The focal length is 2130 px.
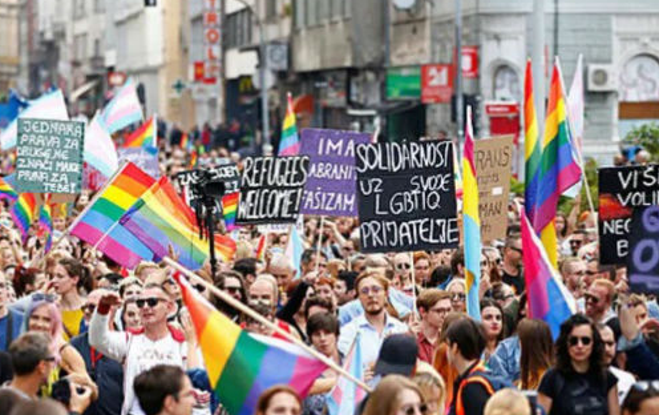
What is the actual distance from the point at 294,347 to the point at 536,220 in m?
6.10

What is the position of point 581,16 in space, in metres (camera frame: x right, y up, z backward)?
(5.09, 3.85, -43.08)

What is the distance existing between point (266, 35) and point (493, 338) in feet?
175

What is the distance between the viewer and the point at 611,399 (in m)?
9.57

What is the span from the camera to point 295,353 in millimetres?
8661

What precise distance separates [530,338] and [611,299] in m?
1.74

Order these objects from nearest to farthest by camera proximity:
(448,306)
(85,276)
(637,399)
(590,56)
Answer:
(637,399) → (448,306) → (85,276) → (590,56)

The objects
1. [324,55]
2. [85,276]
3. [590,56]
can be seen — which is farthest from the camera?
[324,55]

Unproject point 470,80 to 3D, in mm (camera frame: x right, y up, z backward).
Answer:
(2862, 2567, -43079)

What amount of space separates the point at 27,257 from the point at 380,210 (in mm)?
5399

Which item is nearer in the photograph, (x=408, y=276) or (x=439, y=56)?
(x=408, y=276)

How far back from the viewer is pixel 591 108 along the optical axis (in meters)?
42.5

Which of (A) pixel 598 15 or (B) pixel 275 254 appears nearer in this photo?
(B) pixel 275 254

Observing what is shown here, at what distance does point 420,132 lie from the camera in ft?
159

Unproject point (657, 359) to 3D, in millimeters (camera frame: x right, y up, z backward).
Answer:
(1627, -756, -10613)

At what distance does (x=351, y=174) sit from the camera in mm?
17803

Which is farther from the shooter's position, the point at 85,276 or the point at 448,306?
the point at 85,276

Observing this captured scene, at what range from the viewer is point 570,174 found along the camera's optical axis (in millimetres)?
15663

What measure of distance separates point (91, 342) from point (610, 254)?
11.8 feet

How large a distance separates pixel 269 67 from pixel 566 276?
46.6 meters

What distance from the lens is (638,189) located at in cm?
1401

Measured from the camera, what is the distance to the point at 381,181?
14447mm

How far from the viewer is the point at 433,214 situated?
1435 cm
